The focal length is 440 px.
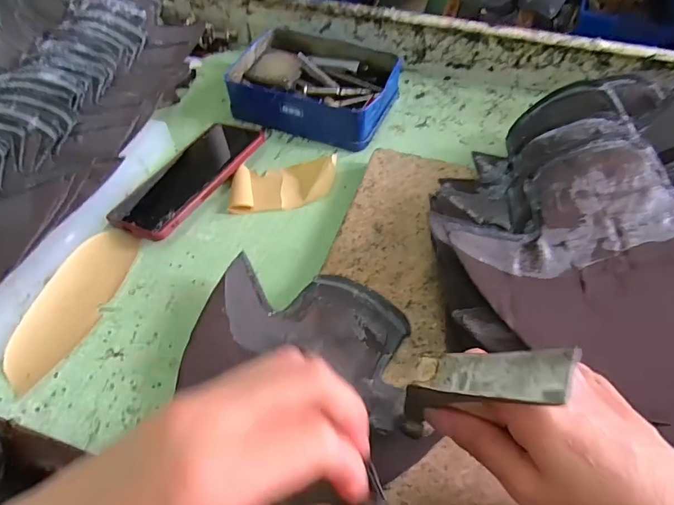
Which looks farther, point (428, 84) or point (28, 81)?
point (428, 84)

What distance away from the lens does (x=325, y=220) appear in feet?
1.393

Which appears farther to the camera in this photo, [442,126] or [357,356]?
[442,126]

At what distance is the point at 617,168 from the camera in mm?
288

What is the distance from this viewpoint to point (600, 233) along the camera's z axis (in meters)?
0.285

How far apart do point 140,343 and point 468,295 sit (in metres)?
0.260

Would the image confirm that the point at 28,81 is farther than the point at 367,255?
Yes

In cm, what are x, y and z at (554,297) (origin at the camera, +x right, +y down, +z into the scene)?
(13.9, 2.9, 27.9)

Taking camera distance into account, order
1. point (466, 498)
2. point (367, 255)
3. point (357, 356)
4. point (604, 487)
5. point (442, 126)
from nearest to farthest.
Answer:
point (604, 487), point (466, 498), point (357, 356), point (367, 255), point (442, 126)

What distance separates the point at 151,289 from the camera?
15.32 inches

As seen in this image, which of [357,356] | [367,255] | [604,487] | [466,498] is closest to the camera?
[604,487]

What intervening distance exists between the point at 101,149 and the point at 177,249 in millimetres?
120

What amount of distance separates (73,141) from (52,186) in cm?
5.9

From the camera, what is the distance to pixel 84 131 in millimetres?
431

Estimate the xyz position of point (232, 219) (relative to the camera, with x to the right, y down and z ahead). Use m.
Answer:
(-0.102, -0.033, 0.431)

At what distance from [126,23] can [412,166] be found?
40.2 cm

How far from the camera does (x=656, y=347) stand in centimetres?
26.7

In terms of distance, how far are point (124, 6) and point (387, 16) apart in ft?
1.077

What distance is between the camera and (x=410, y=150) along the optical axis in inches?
19.00

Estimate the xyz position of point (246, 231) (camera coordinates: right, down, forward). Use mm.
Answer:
(-87, -20, 421)

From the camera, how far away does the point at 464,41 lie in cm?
51.4

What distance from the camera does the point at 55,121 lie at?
42.2 cm

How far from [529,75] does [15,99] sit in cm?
54.8
